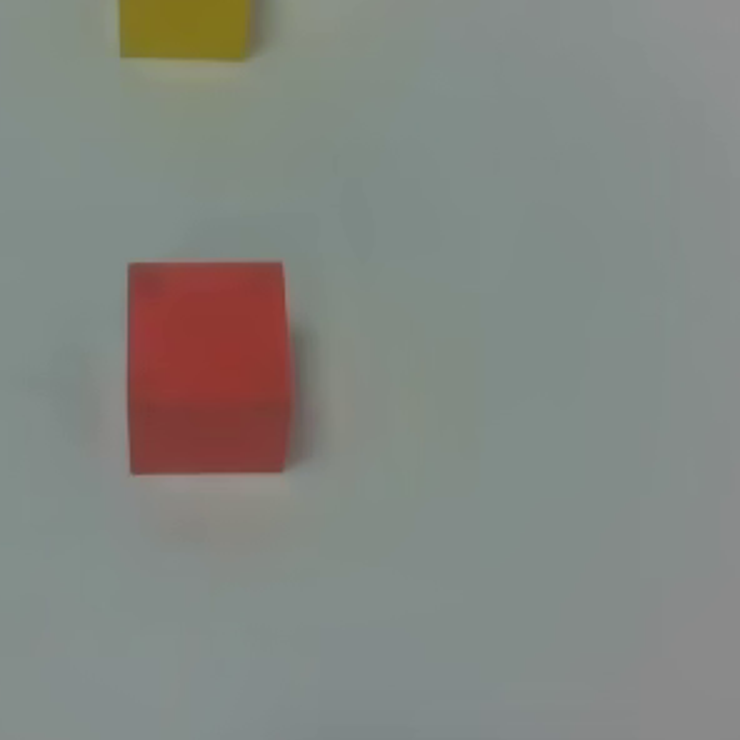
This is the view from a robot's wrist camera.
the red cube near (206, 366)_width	0.040 m
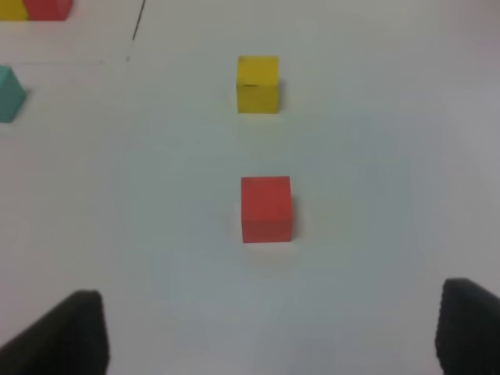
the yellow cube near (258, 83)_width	0.039 m
